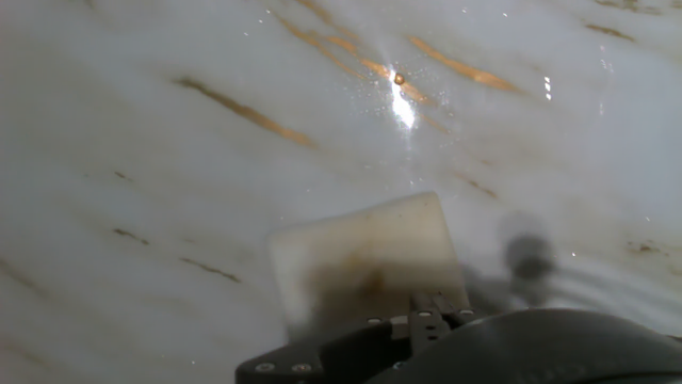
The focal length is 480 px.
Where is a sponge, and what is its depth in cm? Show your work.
Location: (356, 259)
Edge pixels: (281, 291), (452, 247)
Size in the image = √((452 - 281)² + (291 - 247)²) = 177 px
True size ≈ 9.5 cm
Distance from the camera = focal length · true size / size in the image = 480 · 9.5 / 177 = 25.8 cm
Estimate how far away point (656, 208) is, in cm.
27.9
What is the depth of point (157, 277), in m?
0.293
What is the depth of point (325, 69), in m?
0.286
